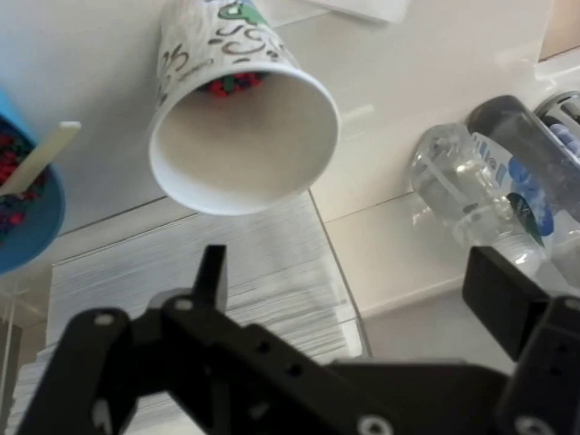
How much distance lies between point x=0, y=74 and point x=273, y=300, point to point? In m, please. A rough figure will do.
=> 0.22 m
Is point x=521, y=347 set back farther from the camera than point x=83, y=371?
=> yes
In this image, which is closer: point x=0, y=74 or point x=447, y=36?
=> point x=0, y=74
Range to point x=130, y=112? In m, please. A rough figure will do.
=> 0.30 m
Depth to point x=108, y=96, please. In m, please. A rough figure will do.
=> 0.28 m
